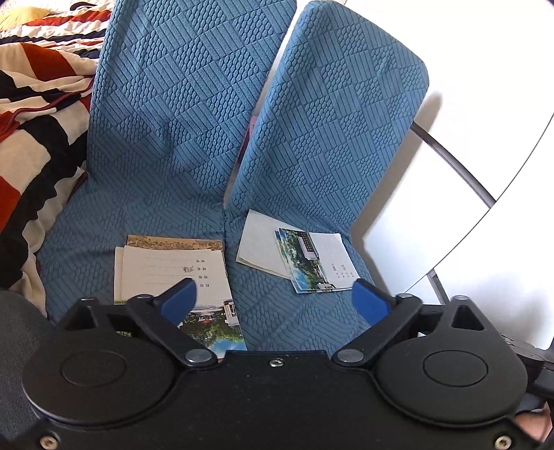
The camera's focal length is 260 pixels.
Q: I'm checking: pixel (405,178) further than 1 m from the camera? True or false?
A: false
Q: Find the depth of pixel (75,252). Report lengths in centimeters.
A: Looks like 34.5 cm.
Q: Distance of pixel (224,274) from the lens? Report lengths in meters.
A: Somewhere near 0.422 m.
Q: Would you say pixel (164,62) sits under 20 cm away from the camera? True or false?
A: false
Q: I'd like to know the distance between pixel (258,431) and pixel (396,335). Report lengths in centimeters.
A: Roughly 5.3 cm.
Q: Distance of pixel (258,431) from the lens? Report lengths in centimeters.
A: Approximately 3.6 cm.
